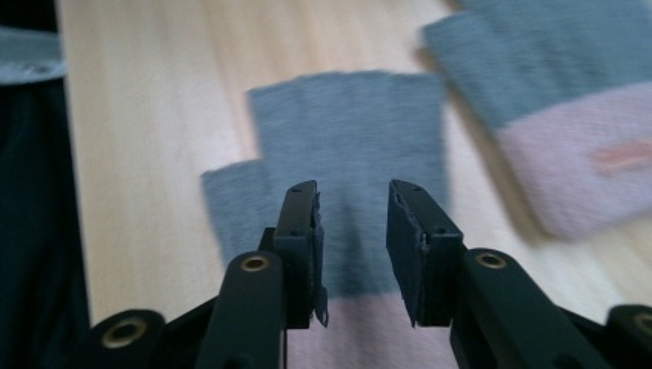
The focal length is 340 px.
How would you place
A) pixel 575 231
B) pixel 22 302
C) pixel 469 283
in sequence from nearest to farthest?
pixel 469 283, pixel 575 231, pixel 22 302

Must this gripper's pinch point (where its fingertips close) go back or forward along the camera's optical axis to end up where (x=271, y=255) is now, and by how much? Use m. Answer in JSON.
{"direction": "back", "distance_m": 0.042}

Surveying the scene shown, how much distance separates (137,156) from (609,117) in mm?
210

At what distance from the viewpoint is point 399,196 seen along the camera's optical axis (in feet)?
0.30

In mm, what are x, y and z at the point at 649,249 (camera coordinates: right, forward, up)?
(131, 134, -26)

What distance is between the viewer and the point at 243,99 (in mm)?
169

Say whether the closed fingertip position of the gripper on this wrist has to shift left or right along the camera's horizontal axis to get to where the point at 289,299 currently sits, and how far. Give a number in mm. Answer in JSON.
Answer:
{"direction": "left", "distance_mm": 17}

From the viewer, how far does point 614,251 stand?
0.443ft

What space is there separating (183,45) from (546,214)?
19.2 cm

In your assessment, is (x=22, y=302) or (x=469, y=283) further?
(x=22, y=302)

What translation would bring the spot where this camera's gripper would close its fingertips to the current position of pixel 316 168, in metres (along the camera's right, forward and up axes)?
(-0.013, 0.035, 0.014)

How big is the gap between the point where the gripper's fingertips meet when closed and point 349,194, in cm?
3.0

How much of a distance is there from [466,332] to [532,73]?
128 mm

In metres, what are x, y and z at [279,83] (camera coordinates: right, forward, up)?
(-0.022, 0.161, 0.048)

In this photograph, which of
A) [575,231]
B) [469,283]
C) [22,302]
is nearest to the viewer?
[469,283]

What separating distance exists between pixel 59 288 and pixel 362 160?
15.2 centimetres

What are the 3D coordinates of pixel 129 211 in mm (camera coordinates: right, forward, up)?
(-92, 157, -13)

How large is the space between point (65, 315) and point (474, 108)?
0.21 meters

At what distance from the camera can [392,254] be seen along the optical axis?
9.5cm

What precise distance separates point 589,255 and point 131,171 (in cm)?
20.8

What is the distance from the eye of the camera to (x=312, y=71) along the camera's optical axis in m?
0.17

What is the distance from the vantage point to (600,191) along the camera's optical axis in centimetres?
12.5

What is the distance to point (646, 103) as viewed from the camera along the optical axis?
0.435 ft

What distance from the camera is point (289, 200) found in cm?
9.0

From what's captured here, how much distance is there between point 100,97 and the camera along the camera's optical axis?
17.7cm

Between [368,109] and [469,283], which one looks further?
[368,109]

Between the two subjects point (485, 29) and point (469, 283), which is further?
point (485, 29)
